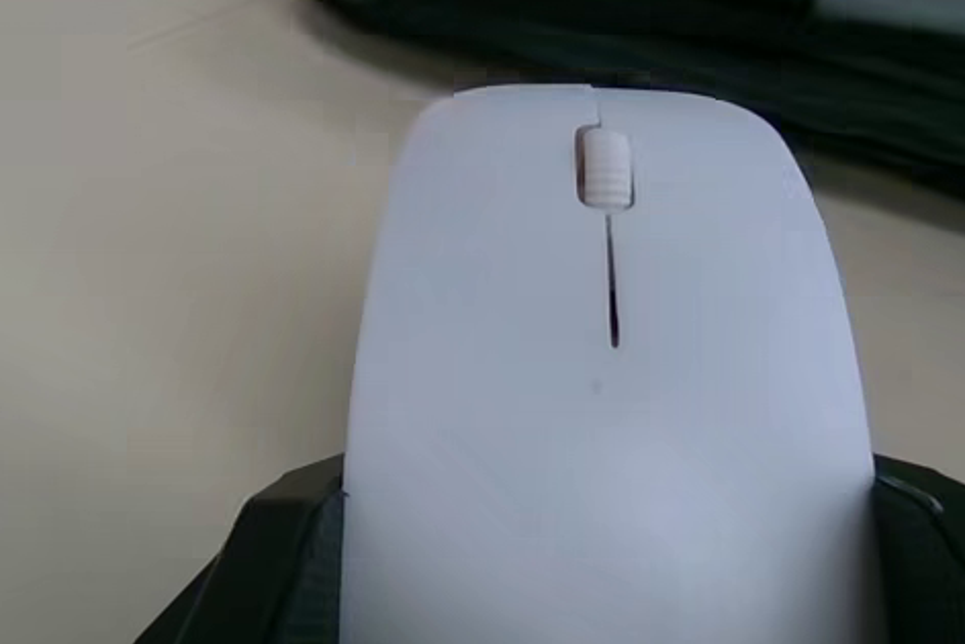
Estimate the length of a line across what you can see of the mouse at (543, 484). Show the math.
True size ≈ 5.0 cm
Edges: (344, 484), (871, 484)
Apparent size = 871 − 344 = 527 px
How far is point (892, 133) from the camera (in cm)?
21.1
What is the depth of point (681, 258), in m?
0.088
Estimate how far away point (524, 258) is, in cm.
8.9
